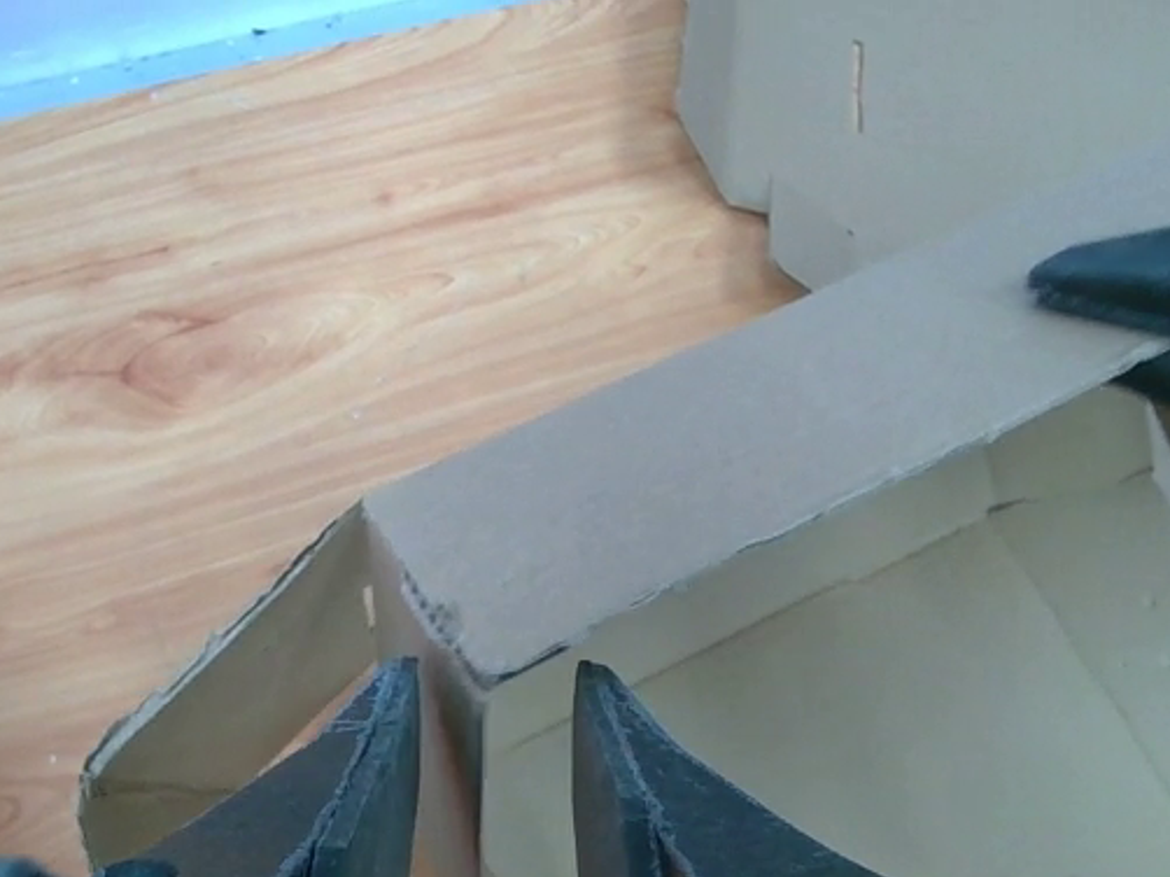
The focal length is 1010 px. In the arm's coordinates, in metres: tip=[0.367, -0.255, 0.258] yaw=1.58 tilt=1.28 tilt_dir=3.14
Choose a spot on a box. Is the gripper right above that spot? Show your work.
Box: pixel (1056, 670)
Going straight down, the gripper lands at: (493, 683)
Gap right in the image ≈ 0.235 m
Gap up in the image ≈ 0.075 m
Image right, in the arm's axes = (cos(yaw), sin(yaw)) = (cos(1.58), sin(1.58)) = (-0.009, 1.000)
Image up, in the arm's axes = (-sin(yaw), cos(yaw)) = (-1.000, -0.009)
Move = gap right × image right + gap up × image up = 0.235 × (-0.009, 1.000) + 0.075 × (-1.000, -0.009) = (-0.077, 0.234) m
New position = tip + move = (0.367, -0.255) + (-0.077, 0.234) = (0.290, -0.021) m
Distance to move = √((-0.077)² + 0.234²) = 0.246 m
Lined up (within 0.02 m)? 0.246 ≥ 0.02, so no
